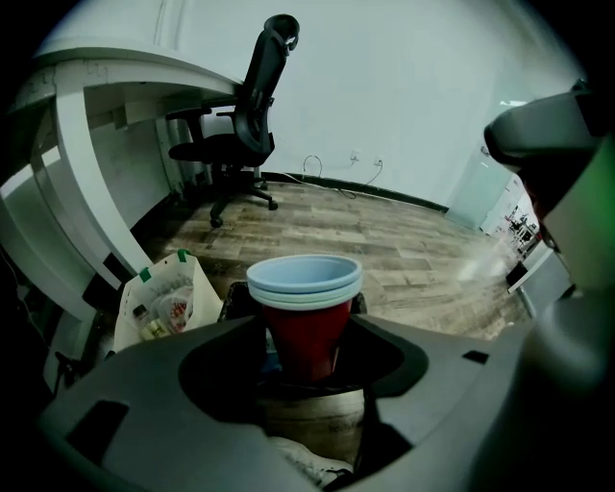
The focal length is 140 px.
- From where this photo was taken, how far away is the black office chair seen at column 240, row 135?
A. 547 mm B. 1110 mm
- A
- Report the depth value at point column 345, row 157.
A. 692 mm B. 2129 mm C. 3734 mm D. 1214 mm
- D
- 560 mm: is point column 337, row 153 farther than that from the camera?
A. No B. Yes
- B
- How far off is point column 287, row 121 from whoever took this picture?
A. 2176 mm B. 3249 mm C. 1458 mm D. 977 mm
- D
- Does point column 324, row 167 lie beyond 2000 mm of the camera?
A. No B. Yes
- A
